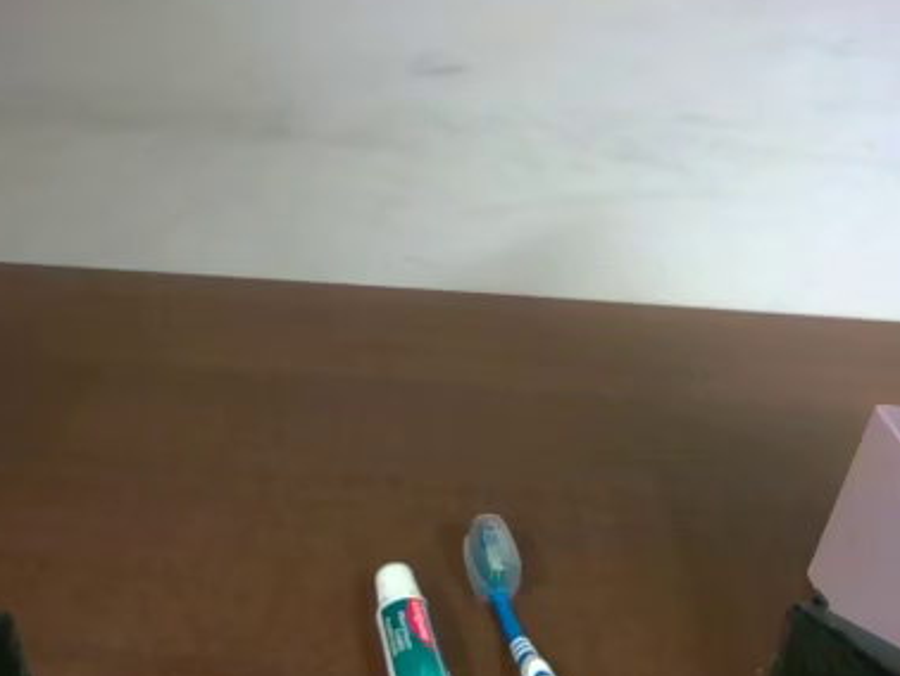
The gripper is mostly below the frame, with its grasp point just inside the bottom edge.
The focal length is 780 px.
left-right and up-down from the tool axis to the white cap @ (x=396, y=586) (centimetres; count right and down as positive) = [-0.4, 13.9]
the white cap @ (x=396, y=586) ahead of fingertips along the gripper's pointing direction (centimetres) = 17.1
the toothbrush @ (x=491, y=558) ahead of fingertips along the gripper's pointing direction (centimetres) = 19.1
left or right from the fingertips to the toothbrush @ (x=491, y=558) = right
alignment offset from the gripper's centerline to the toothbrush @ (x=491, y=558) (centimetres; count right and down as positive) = [3.7, 14.1]
